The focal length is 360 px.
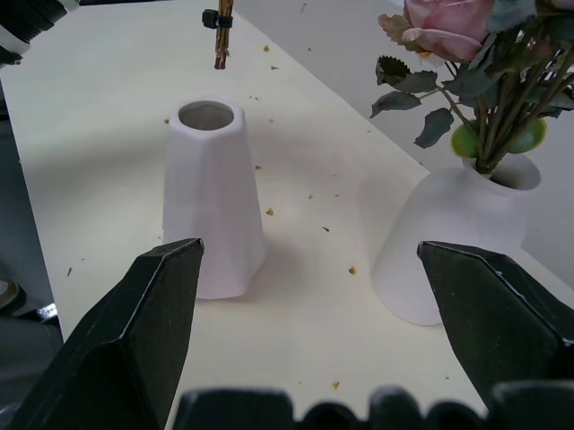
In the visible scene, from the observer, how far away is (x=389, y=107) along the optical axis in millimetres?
184

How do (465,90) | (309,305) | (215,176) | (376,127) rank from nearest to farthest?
(465,90) < (215,176) < (309,305) < (376,127)

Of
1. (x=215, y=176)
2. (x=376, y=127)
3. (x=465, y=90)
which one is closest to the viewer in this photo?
(x=465, y=90)

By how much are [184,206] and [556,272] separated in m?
0.36

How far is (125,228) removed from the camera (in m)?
0.30

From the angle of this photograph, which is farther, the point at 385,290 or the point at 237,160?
the point at 385,290

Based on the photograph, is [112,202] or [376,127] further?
[376,127]

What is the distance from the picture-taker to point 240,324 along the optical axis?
0.26 meters

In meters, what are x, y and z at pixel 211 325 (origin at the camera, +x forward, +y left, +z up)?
(0.255, 0.052, -0.080)

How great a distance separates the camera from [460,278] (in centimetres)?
8.3

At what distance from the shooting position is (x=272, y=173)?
1.230 ft

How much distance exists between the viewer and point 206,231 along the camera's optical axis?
0.720 ft

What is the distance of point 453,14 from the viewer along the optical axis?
127mm

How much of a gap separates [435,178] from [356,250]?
111 mm

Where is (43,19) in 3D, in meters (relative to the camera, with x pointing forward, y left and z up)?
(0.254, 0.174, 0.142)

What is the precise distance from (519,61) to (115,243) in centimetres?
28.8

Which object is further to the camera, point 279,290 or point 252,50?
point 252,50

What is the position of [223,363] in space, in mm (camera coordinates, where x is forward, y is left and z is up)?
(239, 40, -101)

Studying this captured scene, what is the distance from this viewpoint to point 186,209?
21.1 centimetres

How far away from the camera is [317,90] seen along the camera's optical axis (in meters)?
0.50

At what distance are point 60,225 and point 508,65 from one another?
323 mm

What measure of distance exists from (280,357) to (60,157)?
28.8 cm
